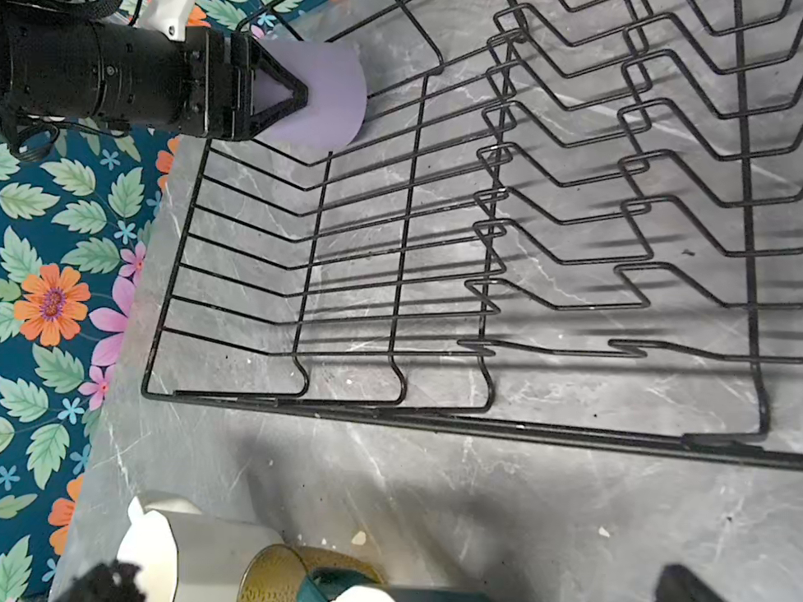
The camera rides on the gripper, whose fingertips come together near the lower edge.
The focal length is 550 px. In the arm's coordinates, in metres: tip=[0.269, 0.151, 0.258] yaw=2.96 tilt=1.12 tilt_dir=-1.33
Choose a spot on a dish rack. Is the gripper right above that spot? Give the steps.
Dish rack: at (611, 244)
Where the gripper would land: (721, 590)
Error right in the picture: about -0.011 m
Error up in the picture: about 0.178 m
Picture right, in the arm's axes = (cos(yaw), sin(yaw)) = (cos(2.96), sin(2.96)) = (-0.984, 0.181)
Picture up, in the arm's axes = (-sin(yaw), cos(yaw)) = (-0.181, -0.984)
Move = error right * picture right + error up * picture up = -0.011 * (-0.984, 0.181) + 0.178 * (-0.181, -0.984) = (-0.021, -0.177) m
Goal = tip + move = (0.269, 0.151) + (-0.021, -0.177) = (0.248, -0.026) m
Length of the move = sqrt((-0.021)^2 + (-0.177)^2) = 0.178 m
Lined up (within 0.02 m)? 0.178 >= 0.02, so no
